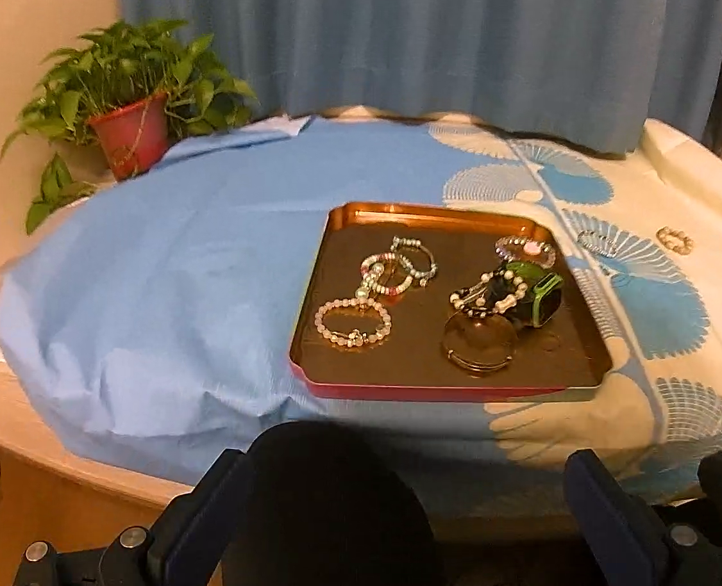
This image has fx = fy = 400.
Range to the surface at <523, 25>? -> 55.0 centimeters
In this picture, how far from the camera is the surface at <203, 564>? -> 7.2 centimeters
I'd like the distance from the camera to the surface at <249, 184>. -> 54.5 centimeters
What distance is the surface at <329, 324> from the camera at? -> 32.2 centimeters
